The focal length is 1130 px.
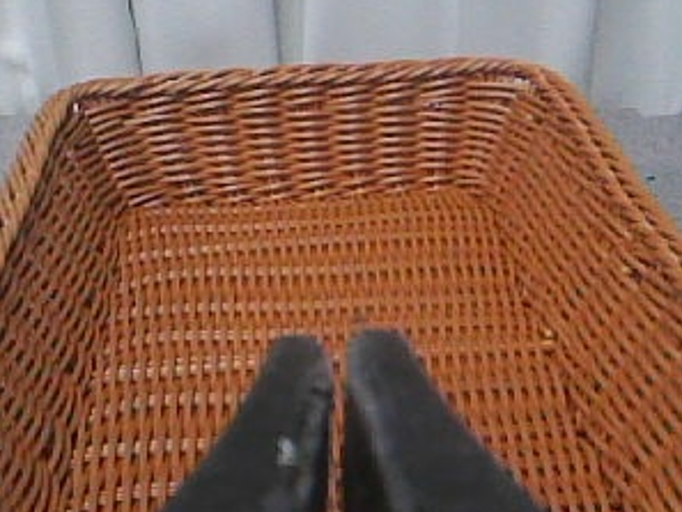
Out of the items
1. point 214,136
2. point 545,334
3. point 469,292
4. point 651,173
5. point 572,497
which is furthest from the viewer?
point 651,173

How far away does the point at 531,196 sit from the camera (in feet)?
1.595

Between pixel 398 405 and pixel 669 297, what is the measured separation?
29.0 cm

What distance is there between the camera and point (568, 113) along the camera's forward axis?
1.579 ft

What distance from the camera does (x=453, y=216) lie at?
0.515m

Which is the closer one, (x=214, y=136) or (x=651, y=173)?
(x=214, y=136)

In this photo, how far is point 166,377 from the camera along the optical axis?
40.9cm

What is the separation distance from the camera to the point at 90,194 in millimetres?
494

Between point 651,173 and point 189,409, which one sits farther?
point 651,173

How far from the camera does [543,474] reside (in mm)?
364

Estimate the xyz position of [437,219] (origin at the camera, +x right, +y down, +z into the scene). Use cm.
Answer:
(4.4, -1.7, 51.2)

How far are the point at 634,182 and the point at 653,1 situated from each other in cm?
26.9

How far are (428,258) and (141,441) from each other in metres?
0.157

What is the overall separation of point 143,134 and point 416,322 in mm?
172

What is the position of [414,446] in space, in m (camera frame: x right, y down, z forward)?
(0.005, 0.014, 0.086)

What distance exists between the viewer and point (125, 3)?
633 millimetres

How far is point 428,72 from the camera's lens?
533 mm

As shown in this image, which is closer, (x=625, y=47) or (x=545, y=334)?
(x=545, y=334)

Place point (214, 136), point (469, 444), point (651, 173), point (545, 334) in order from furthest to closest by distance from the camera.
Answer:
point (651, 173) → point (214, 136) → point (545, 334) → point (469, 444)

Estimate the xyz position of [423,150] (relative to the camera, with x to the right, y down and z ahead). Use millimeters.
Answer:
(40, -51, 541)

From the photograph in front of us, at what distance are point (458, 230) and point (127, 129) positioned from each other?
0.161 meters

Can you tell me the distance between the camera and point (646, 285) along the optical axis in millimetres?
379

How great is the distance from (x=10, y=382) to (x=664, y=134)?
1.355 ft
